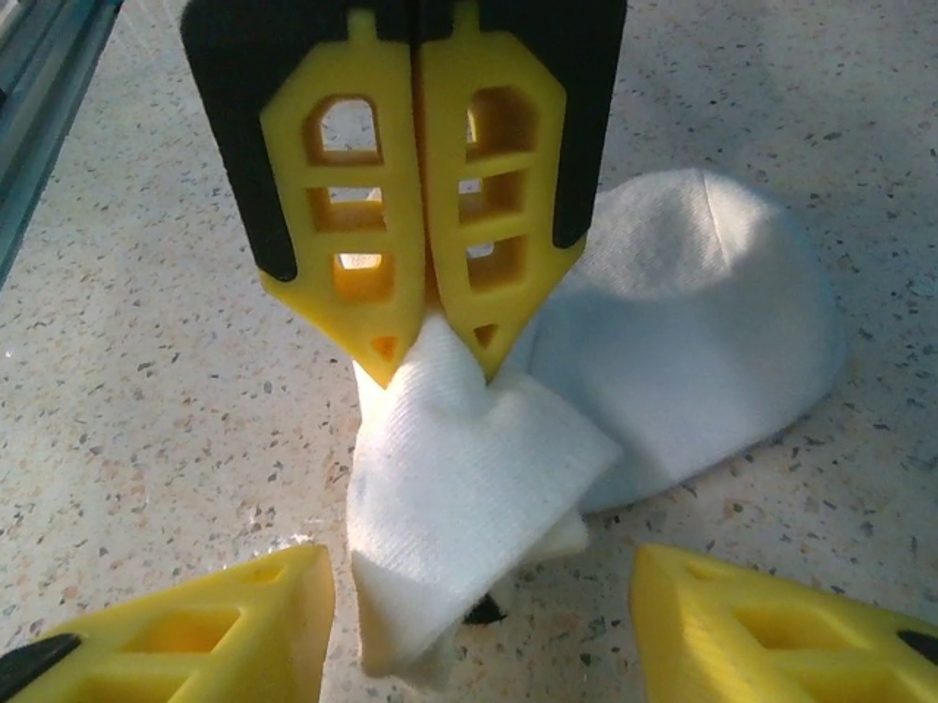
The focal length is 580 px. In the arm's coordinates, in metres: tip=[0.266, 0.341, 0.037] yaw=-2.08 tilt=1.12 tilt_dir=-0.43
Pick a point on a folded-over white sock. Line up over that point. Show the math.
Folded-over white sock: pixel (474, 472)
Where the gripper would land: (479, 570)
Offset right in the image ≈ 0.001 m
Offset up in the image ≈ 0.011 m
Image right, in the arm's axes = (cos(yaw), sin(yaw)) = (cos(-2.08), sin(-2.08)) = (-0.487, -0.873)
Image up, in the arm's axes = (-sin(yaw), cos(yaw)) = (0.873, -0.487)
Move = offset right × image right + offset up × image up = 0.001 × (-0.487, -0.873) + 0.011 × (0.873, -0.487) = (0.009, -0.006) m
Goal = tip + move = (0.266, 0.341) + (0.009, -0.006) = (0.275, 0.335) m
Distance to move = √(0.009² + (-0.006)²) = 0.011 m
Already lined up (within 0.02 m)? 0.011 < 0.02, so yes
